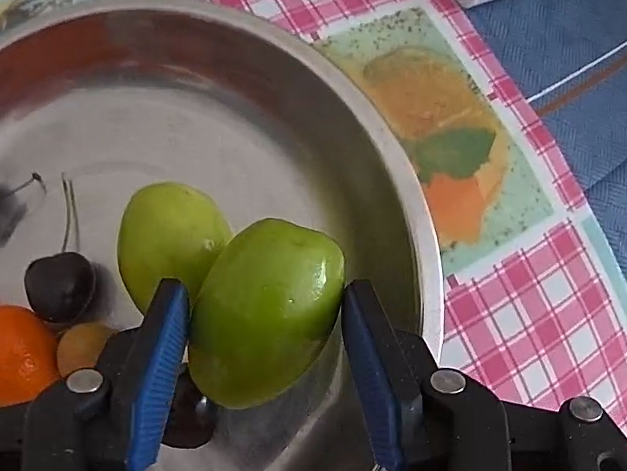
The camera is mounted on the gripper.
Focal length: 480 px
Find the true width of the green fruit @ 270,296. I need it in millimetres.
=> about 33 mm
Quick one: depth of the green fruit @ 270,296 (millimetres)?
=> about 107 mm
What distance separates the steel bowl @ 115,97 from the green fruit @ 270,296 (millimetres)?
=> about 126 mm
